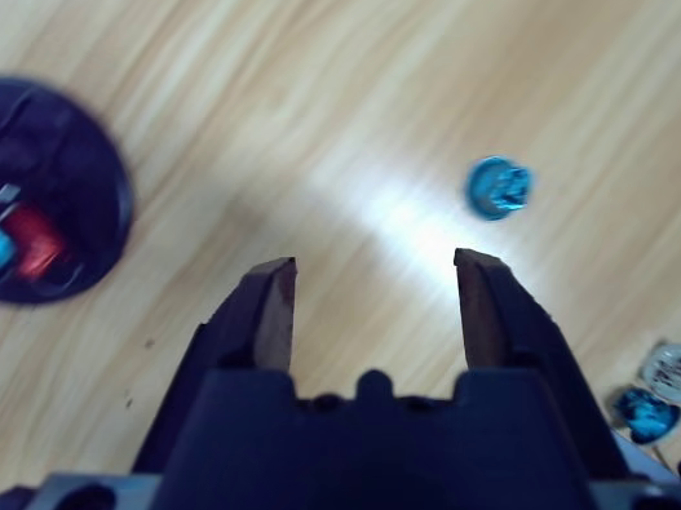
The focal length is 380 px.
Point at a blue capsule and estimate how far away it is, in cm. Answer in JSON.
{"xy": [500, 189], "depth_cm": 19.8}
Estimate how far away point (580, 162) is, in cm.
22.3
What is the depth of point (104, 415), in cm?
21.9
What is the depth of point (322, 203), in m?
0.21
